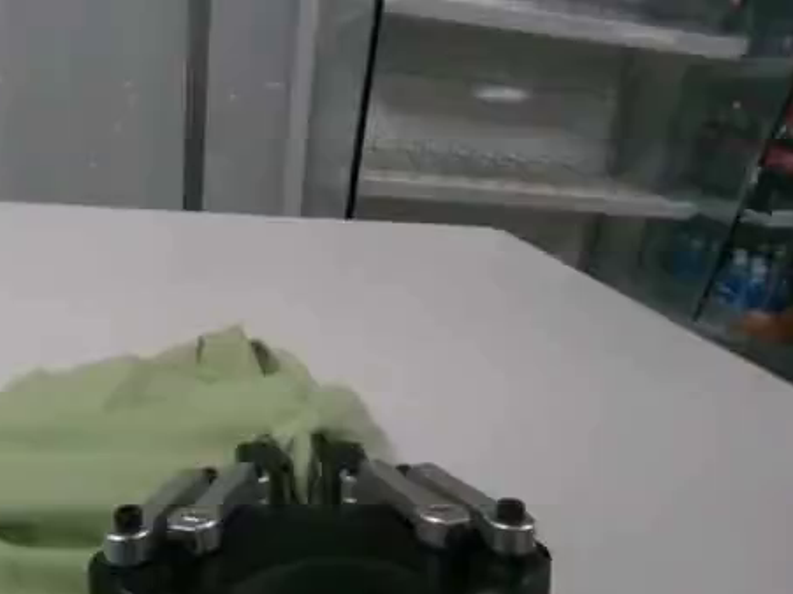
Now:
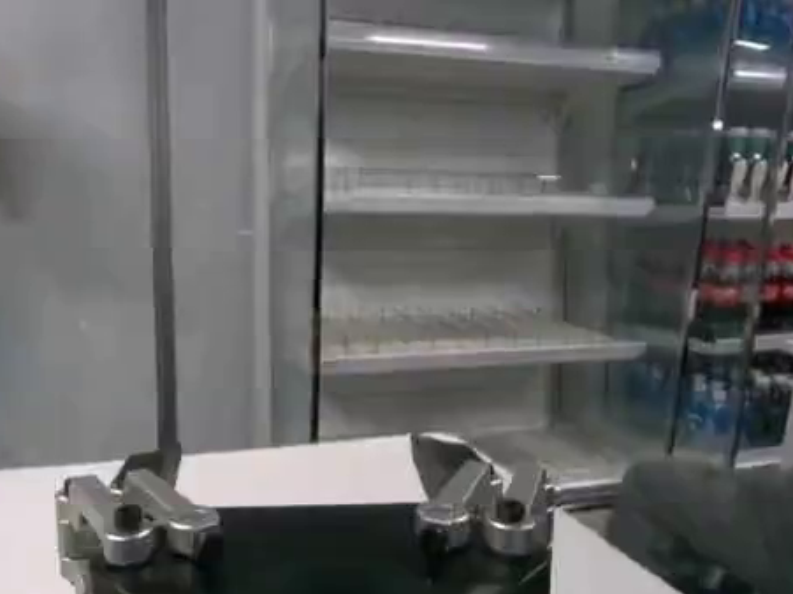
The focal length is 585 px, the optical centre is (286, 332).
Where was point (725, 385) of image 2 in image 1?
[767, 262]
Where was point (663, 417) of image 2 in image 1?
[694, 291]
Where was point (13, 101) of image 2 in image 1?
out of view
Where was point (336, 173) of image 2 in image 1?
out of view
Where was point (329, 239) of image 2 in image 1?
[379, 57]
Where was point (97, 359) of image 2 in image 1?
[122, 169]
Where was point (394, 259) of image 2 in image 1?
[445, 88]
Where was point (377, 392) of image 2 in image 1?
hidden
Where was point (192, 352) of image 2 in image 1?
[220, 172]
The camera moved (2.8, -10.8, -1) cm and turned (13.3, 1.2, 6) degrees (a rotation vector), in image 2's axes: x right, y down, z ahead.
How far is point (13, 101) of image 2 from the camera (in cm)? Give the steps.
Match in image 1: out of view, so can't triangulate
Depth by eye ≈ 168.2 cm
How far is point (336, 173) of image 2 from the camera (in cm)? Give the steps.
Match in image 1: out of view, so can't triangulate
Depth by eye ≈ 169.3 cm
